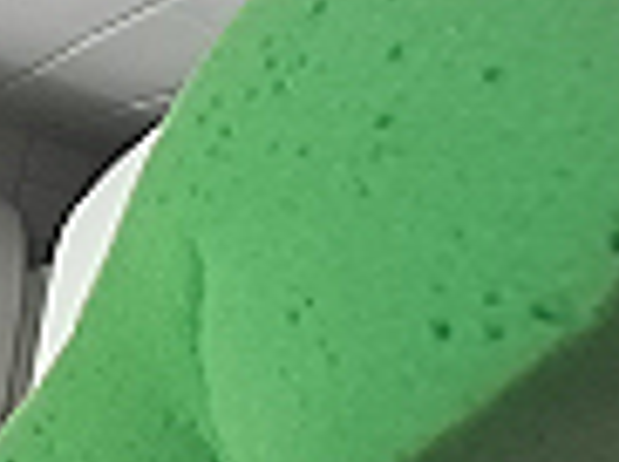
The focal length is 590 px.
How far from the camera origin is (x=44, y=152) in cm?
57.2

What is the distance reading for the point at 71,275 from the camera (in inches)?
13.01

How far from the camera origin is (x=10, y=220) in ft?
1.467

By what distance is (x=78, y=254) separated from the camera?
330 mm

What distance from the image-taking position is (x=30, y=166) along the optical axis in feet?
1.853
